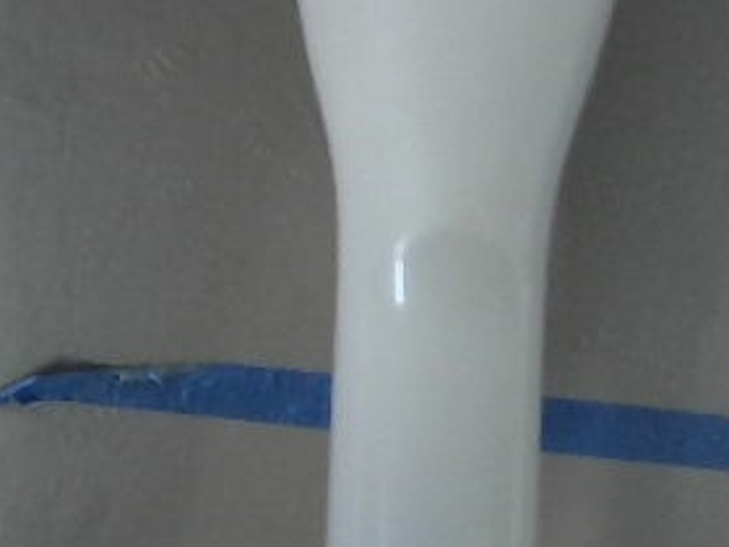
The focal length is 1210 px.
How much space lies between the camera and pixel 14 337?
19.1 cm

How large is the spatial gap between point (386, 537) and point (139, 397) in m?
0.075

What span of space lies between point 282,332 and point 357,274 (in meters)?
0.061

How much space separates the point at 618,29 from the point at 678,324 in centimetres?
4.7

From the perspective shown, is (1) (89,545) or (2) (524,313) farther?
(1) (89,545)

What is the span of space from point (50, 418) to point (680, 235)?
10.4cm

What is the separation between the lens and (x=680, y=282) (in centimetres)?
19.0

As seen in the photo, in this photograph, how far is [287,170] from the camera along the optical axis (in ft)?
0.602

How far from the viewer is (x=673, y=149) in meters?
0.184

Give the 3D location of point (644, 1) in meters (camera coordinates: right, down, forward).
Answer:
(0.040, -0.039, 0.177)

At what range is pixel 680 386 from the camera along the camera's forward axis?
0.642ft

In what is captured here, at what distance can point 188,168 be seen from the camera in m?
0.183

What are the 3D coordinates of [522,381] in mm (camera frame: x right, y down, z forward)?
(17, 12, 135)

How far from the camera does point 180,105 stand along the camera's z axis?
0.592 feet

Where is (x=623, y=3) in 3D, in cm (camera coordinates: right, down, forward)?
(3.7, -3.9, 17.7)

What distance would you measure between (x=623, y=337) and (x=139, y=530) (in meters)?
0.086

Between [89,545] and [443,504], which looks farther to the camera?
[89,545]

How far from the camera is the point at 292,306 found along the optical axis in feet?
0.624

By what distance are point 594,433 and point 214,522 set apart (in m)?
0.065

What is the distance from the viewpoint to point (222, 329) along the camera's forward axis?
0.627 ft
